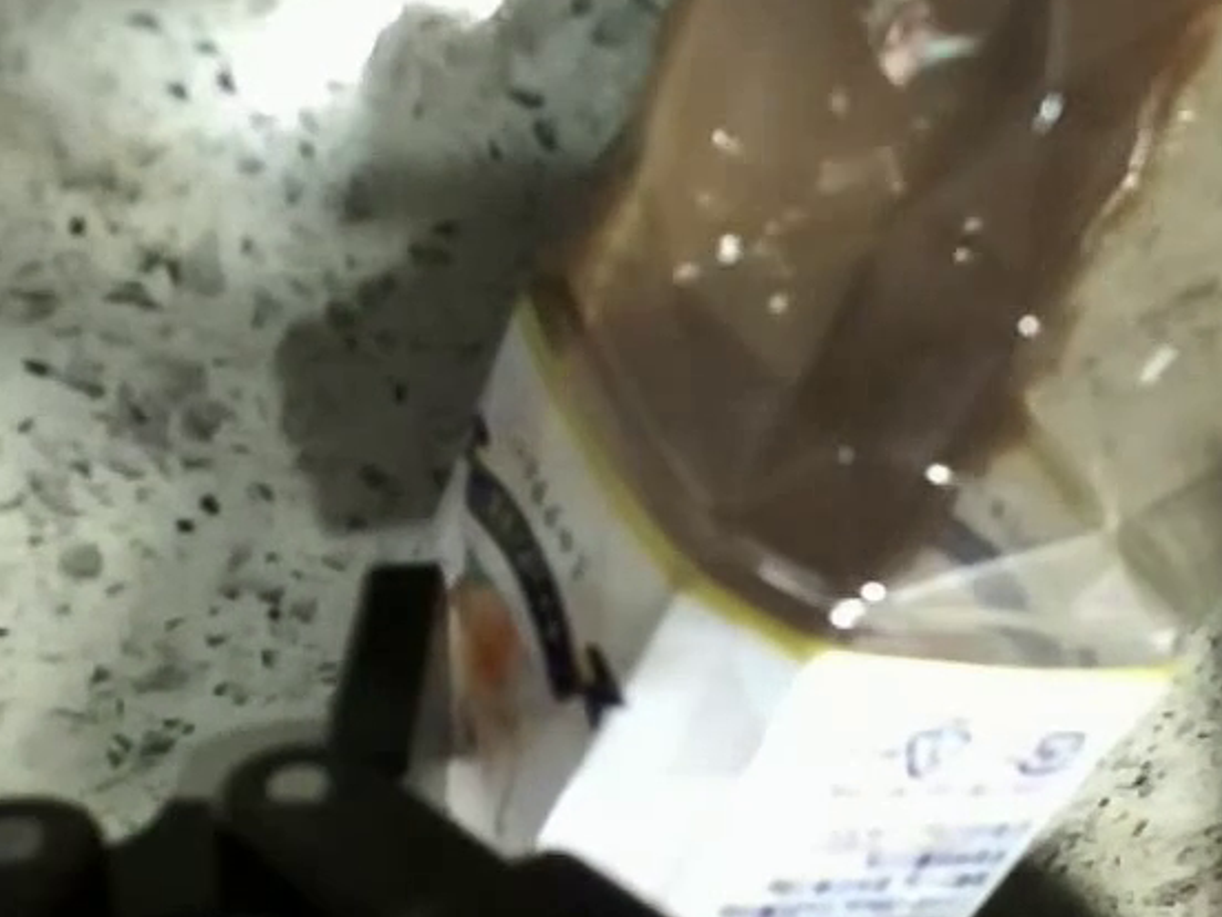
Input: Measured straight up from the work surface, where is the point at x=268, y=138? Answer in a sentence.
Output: Its height is 0.000 m.
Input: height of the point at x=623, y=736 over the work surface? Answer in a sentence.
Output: It's 0.047 m up.
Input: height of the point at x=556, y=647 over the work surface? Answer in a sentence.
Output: Its height is 0.036 m.
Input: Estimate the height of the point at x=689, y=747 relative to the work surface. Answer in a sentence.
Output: It's 0.050 m up.
